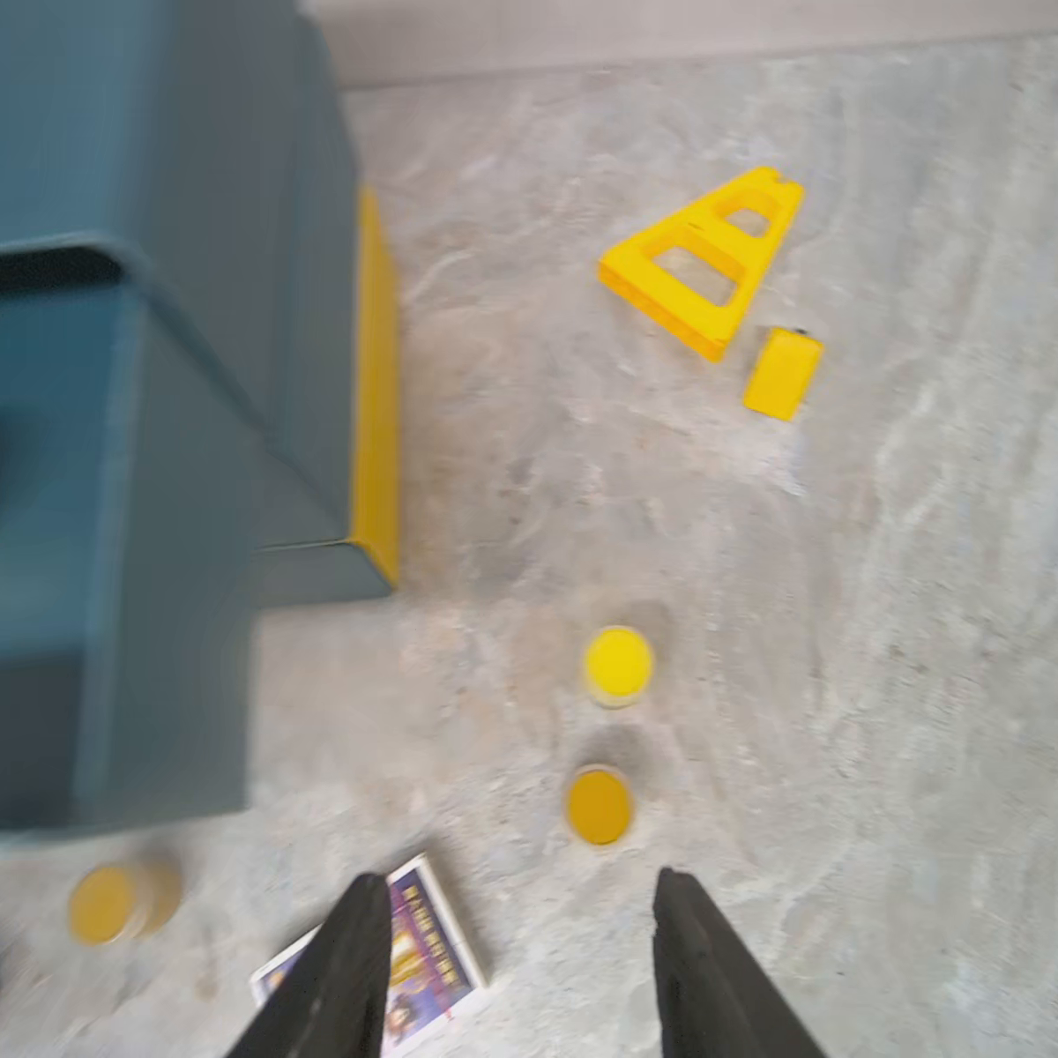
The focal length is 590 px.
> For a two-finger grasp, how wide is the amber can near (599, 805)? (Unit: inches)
My estimate is 1.3 inches.
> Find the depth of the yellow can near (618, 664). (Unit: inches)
The camera is 11.4 inches from the yellow can near (618, 664).
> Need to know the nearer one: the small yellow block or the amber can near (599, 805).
The amber can is nearer.
